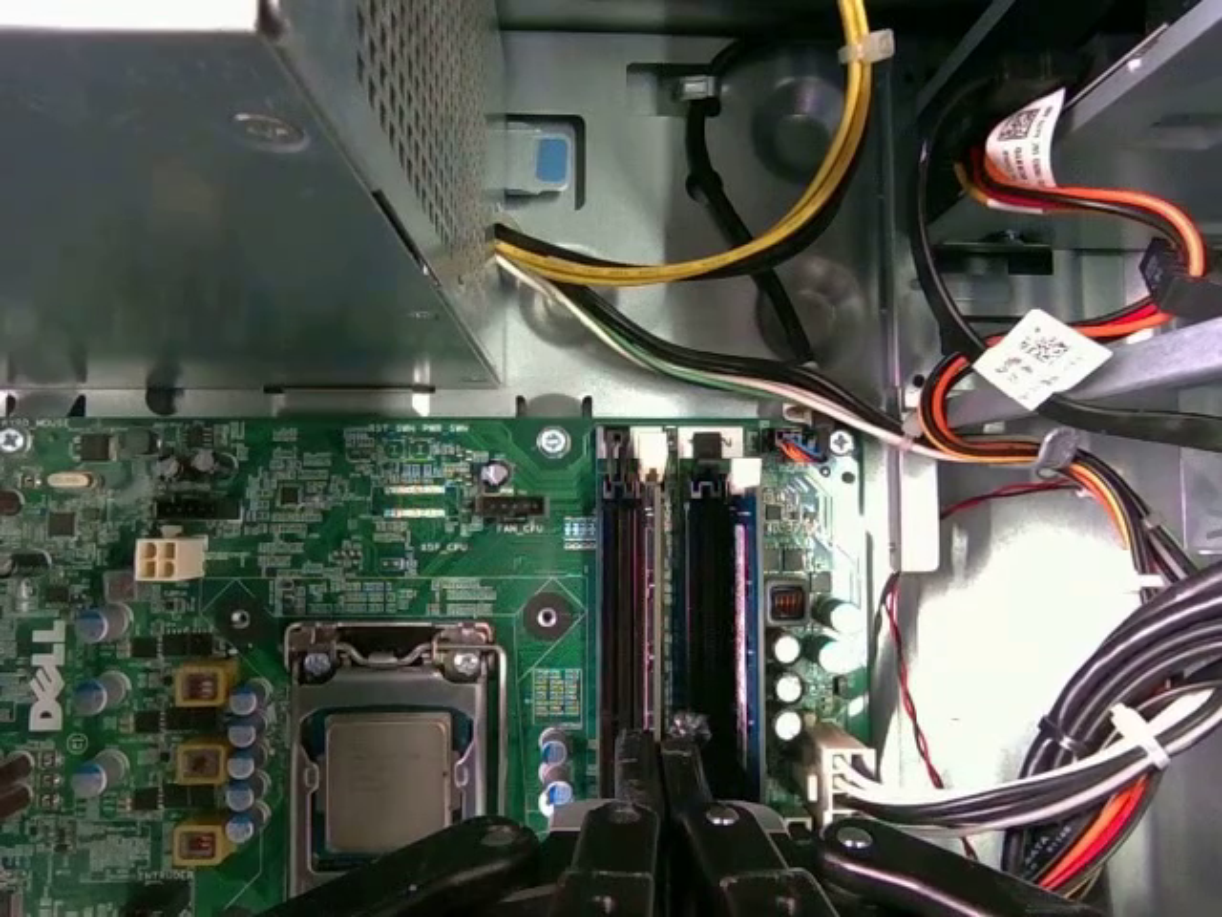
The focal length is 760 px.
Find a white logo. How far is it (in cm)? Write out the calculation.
Location: (48, 682)
Edges: (45, 731), (49, 630)
Size in the image = √((49 - 45)² + (731 - 630)²) = 101 px
Real size ≈ 2.4 cm
Depth = focal length × real size / size in the image = 760 × 2.4 / 101 = 18.1 cm
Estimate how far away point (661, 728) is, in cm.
17.6
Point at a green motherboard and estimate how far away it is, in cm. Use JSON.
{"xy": [298, 644], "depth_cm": 18.3}
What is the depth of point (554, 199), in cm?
20.5
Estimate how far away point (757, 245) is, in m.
0.152
